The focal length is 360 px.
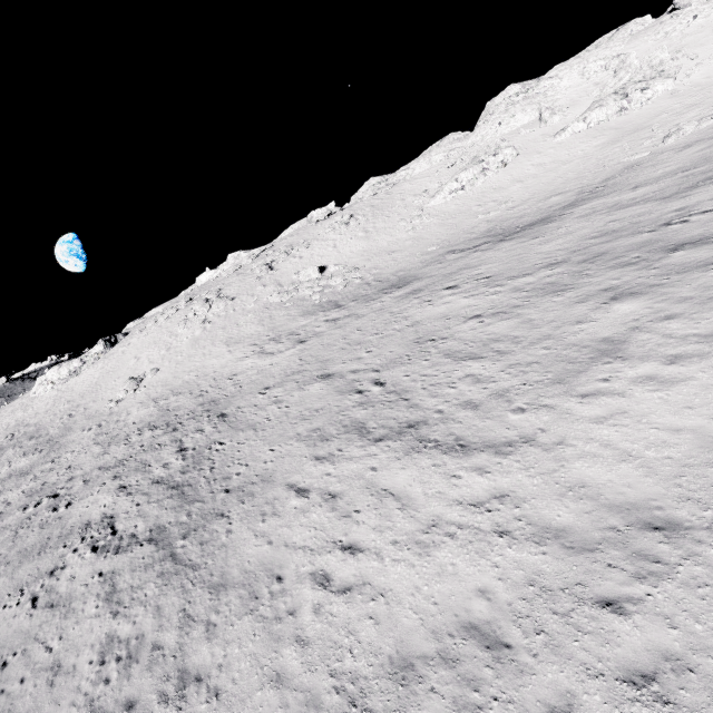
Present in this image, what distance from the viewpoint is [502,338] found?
50.4ft

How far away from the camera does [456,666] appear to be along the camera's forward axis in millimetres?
6648

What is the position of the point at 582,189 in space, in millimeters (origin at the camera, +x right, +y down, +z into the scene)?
(19459, -14366, 30750)

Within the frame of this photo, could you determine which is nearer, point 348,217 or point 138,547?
point 138,547

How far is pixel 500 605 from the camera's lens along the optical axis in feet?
23.7

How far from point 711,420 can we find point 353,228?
44.0 m

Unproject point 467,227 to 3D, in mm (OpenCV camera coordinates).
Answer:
(11330, -13152, 36438)

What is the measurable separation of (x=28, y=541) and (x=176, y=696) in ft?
46.1

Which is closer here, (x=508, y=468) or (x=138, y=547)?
(x=508, y=468)

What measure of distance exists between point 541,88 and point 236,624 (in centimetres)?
7052

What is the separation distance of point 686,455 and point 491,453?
4333mm

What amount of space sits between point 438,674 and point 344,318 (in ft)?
75.3

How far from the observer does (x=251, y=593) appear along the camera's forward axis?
9.70m

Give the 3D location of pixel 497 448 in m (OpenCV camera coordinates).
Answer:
(4.22, 2.75, 10.67)

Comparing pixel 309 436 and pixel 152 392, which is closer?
pixel 309 436

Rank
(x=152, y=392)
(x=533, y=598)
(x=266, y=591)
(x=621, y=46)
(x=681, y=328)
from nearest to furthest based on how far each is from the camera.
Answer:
(x=533, y=598) < (x=266, y=591) < (x=681, y=328) < (x=152, y=392) < (x=621, y=46)

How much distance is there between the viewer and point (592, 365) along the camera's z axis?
11.7 m

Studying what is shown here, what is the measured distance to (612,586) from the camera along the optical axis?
6727 mm

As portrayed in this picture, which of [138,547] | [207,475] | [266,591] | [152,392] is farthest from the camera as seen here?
[152,392]

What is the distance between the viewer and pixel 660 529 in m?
7.17

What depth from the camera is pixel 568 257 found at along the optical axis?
18.9 m

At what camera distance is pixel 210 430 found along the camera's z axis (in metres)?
19.5

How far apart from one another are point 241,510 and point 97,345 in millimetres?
50432
